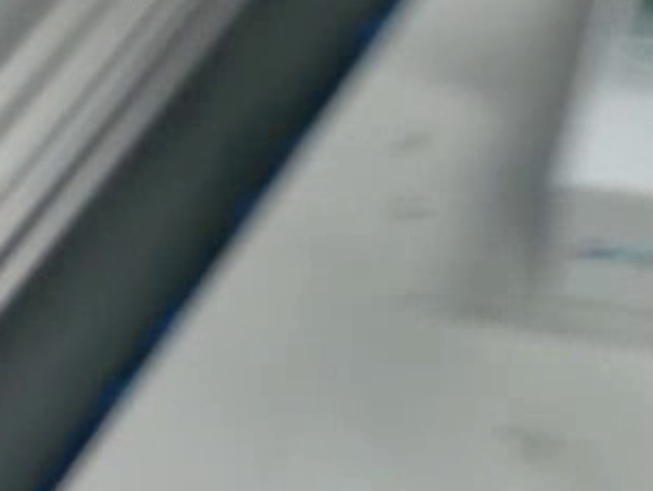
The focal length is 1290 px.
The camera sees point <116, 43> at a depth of 60.6 centimeters.
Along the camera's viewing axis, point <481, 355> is 49.5 centimeters out.
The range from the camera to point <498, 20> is 59.2 centimeters.
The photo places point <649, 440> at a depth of 46.7 centimeters.
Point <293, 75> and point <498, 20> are 16.1 centimeters apart.
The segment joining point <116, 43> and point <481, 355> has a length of 23.4 centimeters.
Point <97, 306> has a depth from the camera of 63.1 centimeters.
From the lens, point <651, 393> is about 47.7 centimeters away.
